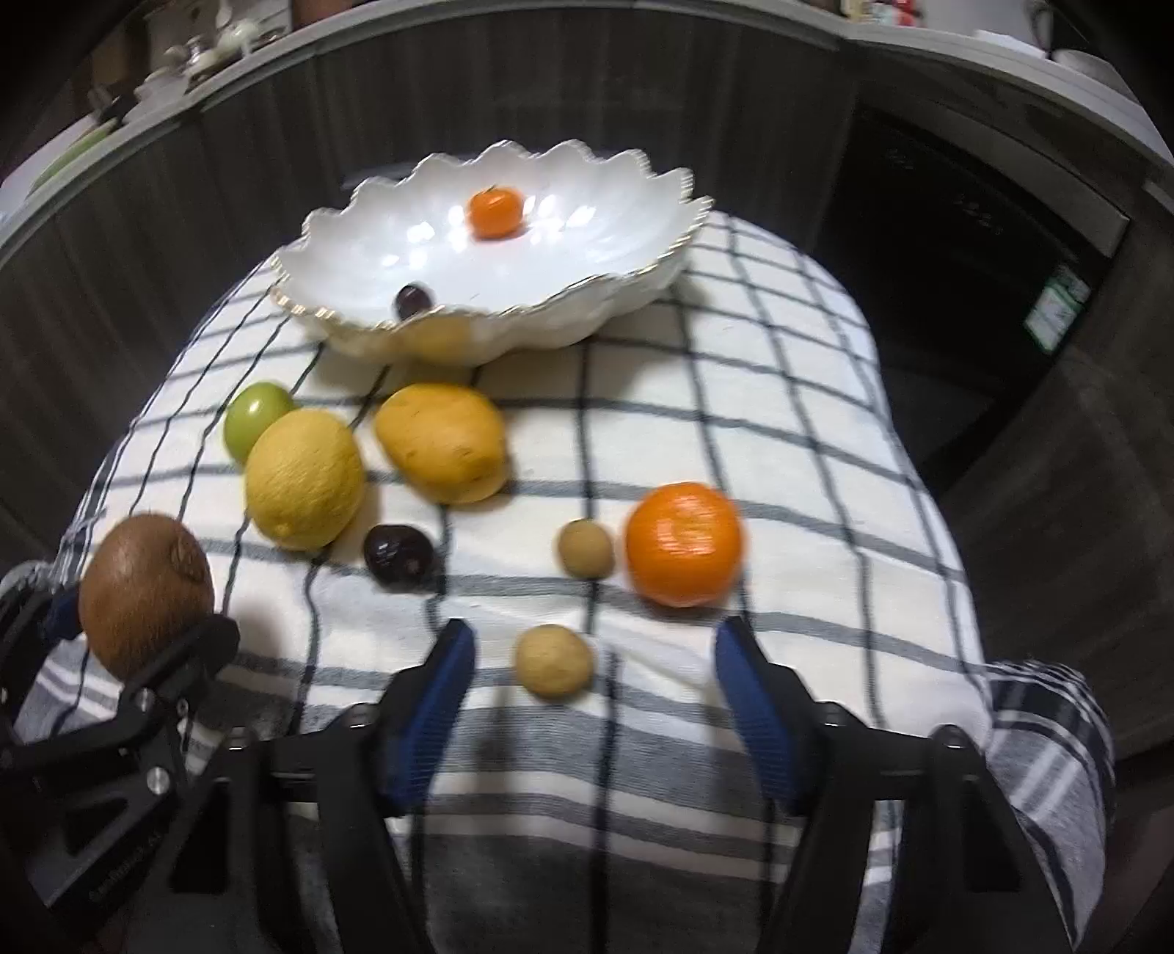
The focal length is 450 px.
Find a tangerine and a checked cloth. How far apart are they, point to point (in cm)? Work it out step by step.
Tangerine: pixel (684, 544), depth ≈ 14.8 cm
Checked cloth: pixel (771, 412), depth ≈ 22.8 cm
Offset in the image plane ≈ 9.1 cm
Depth offset = 22.8 - 14.8 = 8.0 cm
Total distance = √(offset in the image plane² + depth offset²) = √(9.1² + 8.0²) = 12.1 cm
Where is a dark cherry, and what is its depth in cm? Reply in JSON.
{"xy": [413, 301], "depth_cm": 23.6}
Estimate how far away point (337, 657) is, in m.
0.150
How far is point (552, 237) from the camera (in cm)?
31.5
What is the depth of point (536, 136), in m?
0.622
